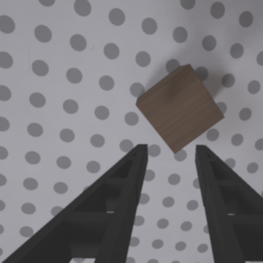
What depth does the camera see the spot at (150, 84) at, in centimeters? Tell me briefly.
The distance from the camera to the spot at (150, 84) is 18.3 centimeters.
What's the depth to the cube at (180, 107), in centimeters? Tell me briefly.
The cube at (180, 107) lies at roughly 14.1 centimeters from the camera.
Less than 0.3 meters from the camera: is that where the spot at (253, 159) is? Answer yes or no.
Yes.
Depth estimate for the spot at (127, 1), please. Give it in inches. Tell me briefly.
The spot at (127, 1) is at a depth of 6.6 inches.
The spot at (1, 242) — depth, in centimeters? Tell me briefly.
Looking through the camera, the spot at (1, 242) is about 23.1 centimeters away.
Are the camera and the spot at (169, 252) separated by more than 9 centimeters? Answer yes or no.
Yes.
